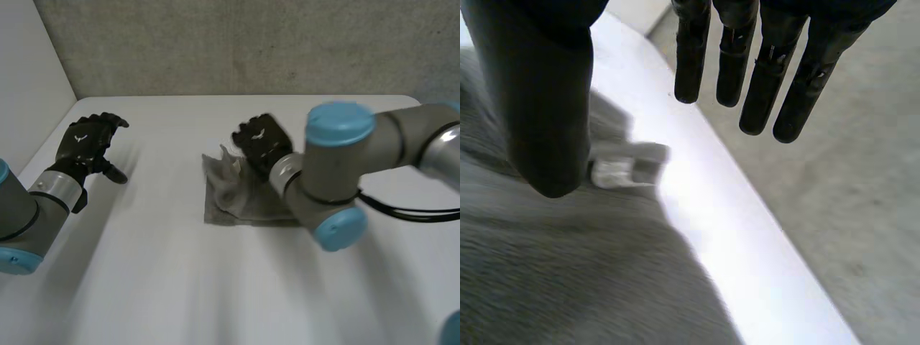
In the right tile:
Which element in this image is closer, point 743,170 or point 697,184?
point 697,184

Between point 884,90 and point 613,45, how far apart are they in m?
0.537

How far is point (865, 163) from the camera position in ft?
1.651

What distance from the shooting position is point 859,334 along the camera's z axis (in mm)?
486

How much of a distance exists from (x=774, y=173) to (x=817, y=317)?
0.896 ft

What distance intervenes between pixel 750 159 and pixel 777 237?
181 mm

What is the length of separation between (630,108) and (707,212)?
213 millimetres

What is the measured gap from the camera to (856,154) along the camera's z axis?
1.678ft

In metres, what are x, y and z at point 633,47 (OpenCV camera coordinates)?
(-0.132, -0.299, 0.689)

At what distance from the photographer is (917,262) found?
45.2cm

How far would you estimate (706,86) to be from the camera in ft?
2.329

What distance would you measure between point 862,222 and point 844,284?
11.7 centimetres

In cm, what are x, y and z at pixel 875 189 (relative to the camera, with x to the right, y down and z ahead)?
(32.9, 3.4, 49.2)

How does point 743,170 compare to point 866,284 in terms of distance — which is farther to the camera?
point 743,170

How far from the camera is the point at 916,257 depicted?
45.3 cm

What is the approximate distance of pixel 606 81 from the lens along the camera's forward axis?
478 millimetres

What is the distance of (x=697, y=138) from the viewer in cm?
57.9

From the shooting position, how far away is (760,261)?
0.432m

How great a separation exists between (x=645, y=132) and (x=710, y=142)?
0.202 m

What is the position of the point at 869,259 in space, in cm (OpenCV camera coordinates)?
(31.6, 15.6, 48.8)

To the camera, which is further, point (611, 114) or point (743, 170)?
point (743, 170)
